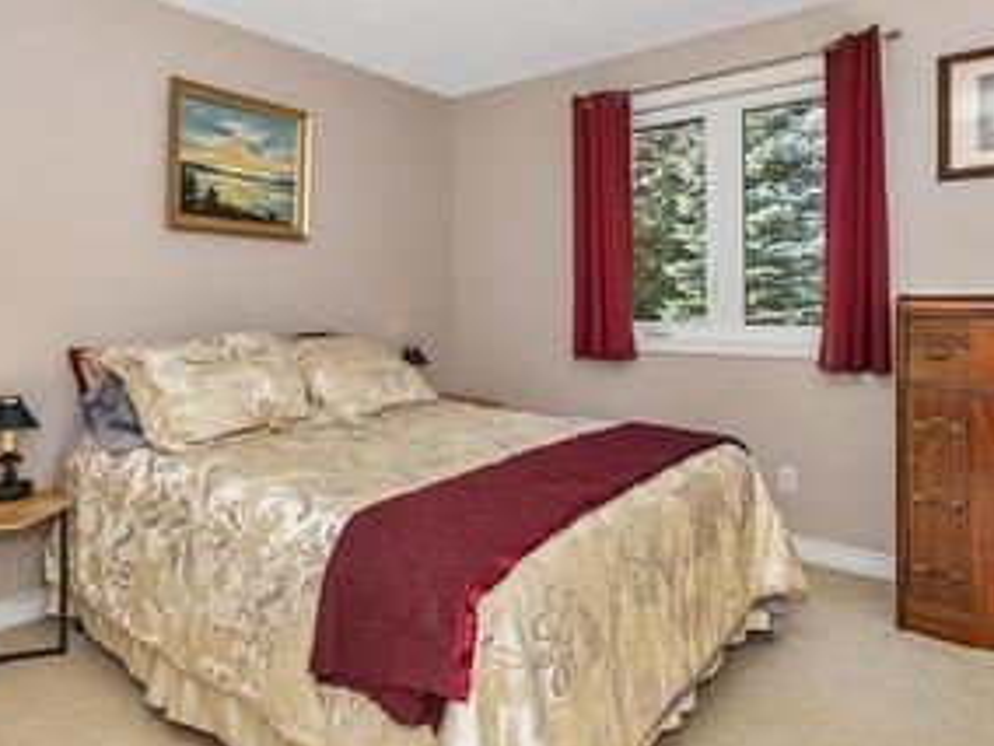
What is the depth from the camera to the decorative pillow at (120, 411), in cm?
264.0
